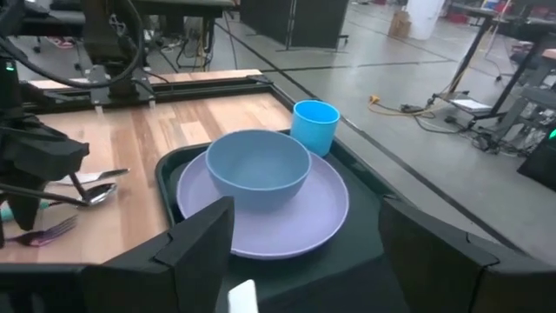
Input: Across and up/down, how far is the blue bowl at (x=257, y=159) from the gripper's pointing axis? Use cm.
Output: The in-plane displacement from the gripper axis to the blue bowl at (x=257, y=159) amounts to 4.7 centimeters to the left and 11.3 centimeters down.
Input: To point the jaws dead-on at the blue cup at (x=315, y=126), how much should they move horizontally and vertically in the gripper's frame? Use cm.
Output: To line the gripper up with the blue cup at (x=315, y=126) in its own frame, it should move 5.3 centimeters to the right and 6.8 centimeters down.
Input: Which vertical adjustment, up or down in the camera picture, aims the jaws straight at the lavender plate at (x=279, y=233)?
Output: Head down to aim at the lavender plate at (x=279, y=233).
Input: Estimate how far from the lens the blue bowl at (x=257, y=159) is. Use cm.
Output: Somewhere near 47.3 centimeters.
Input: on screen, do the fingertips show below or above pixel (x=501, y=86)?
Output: The fingertips appear below pixel (x=501, y=86) in the picture.
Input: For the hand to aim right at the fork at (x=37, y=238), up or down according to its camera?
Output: Head down to aim at the fork at (x=37, y=238).
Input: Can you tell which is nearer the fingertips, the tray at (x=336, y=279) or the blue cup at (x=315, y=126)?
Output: The tray is nearest.
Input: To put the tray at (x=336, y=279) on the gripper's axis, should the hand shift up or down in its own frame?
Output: In the gripper frame, pointing straight at the tray at (x=336, y=279) requires the gripper to move down.
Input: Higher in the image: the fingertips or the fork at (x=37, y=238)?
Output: In the image, the fingertips appear higher than the fork at (x=37, y=238).
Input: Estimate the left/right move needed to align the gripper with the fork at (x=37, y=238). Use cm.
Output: I'd say 31.1 centimeters to the left.
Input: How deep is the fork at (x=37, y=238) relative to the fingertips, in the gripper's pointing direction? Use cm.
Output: Approximately 19.5 centimeters.
